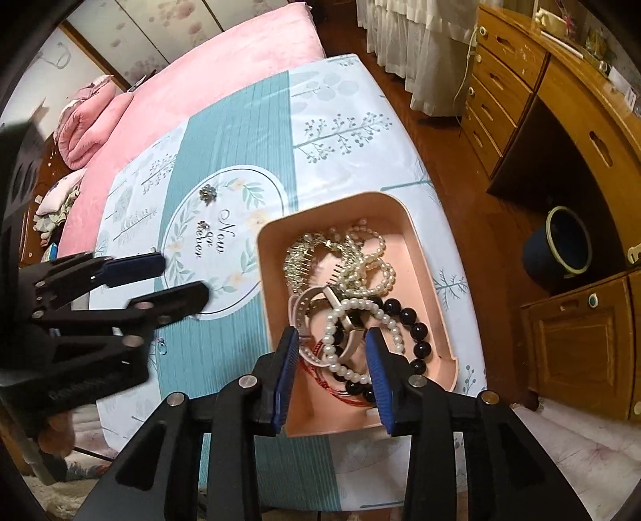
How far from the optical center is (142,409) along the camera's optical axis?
249 mm

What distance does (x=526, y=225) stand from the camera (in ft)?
2.629

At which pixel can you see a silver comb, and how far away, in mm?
(298,262), 225 mm

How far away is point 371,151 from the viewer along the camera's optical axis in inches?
10.16

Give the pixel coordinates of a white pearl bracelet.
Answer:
(363, 305)

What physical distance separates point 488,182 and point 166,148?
1121 mm

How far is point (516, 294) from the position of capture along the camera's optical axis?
75.7 cm

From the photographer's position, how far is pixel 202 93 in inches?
25.45

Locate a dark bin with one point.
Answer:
(561, 244)

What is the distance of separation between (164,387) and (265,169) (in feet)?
1.039

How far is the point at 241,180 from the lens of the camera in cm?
29.0

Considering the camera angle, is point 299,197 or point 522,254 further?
point 522,254

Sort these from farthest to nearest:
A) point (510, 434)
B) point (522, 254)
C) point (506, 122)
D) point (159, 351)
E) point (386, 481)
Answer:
point (522, 254)
point (506, 122)
point (159, 351)
point (386, 481)
point (510, 434)

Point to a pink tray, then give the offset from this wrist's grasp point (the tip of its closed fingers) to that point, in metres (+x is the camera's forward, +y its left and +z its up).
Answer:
[408, 227], offset (0.062, -0.062, 0.076)

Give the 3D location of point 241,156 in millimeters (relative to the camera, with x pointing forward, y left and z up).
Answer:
(303, 125, 168)

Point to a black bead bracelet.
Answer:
[416, 328]

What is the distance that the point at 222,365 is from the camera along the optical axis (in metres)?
0.235

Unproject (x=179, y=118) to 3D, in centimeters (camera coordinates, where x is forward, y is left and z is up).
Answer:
(63.6, 55.2, 57.5)

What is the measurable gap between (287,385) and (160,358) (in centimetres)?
28.3

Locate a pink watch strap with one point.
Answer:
[300,310]

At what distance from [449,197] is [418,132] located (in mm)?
393

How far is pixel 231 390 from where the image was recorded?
2.77 inches

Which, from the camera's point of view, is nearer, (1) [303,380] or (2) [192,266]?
(1) [303,380]
